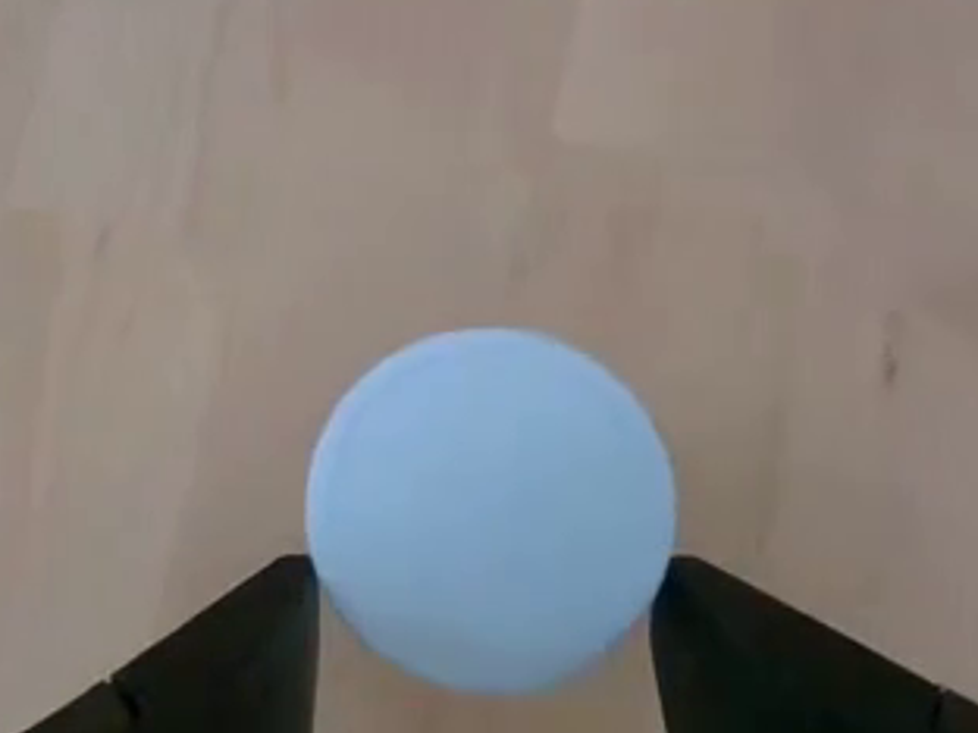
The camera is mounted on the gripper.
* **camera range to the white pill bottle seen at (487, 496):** 10.0cm
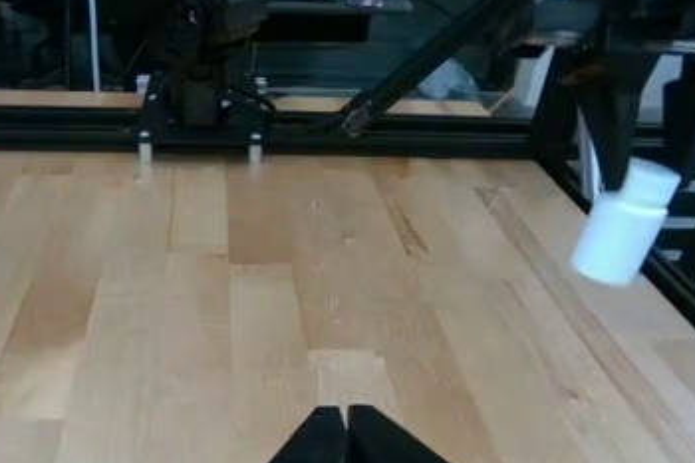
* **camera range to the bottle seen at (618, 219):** 38.1cm
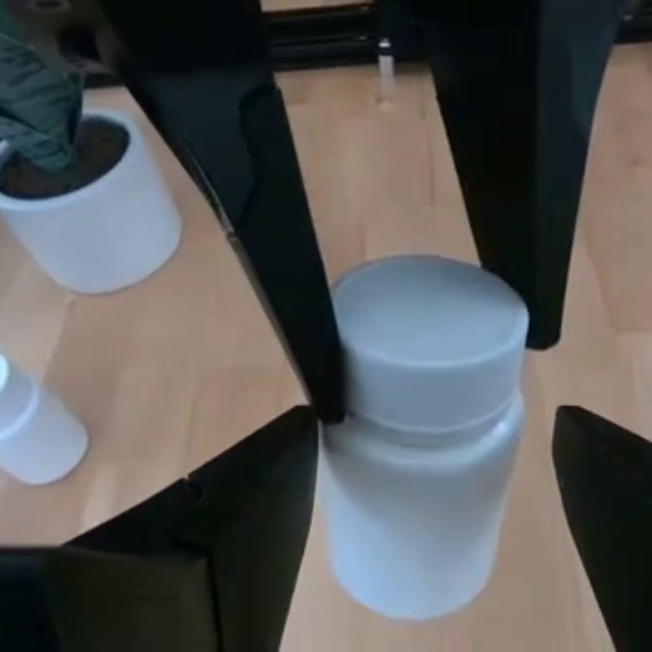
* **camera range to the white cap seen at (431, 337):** 9.4cm
